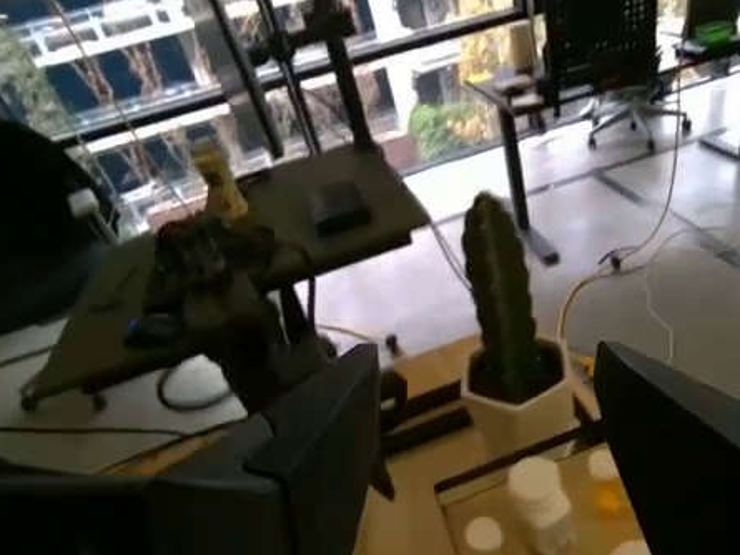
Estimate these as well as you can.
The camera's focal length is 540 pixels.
1. I need to know which of the cactus at (x=499, y=288) and point (x=338, y=487) is farther from the camera. Format: JSON
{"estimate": "cactus at (x=499, y=288)"}
2. is point (x=702, y=208) behind point (x=587, y=58) depth-wise
Format: JSON
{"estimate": true}
3. Is point (x=577, y=42) nearer to the camera than point (x=69, y=75), or the other way round? Format: JSON
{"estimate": "point (x=577, y=42)"}
4. Compute the norm of the vector from point (x=702, y=208) to the cactus at (x=499, y=288). Give it in m. Format: JSON
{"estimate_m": 2.52}
5. So how far away from us is point (x=572, y=176) in this picture in m? Format: JSON
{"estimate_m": 3.18}
6. What's the camera depth reading for point (x=486, y=115) in m? Format: JSON
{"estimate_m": 3.76}
7. How far is point (x=486, y=115) from point (x=338, y=487) in m? Format: JSON
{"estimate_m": 3.96}
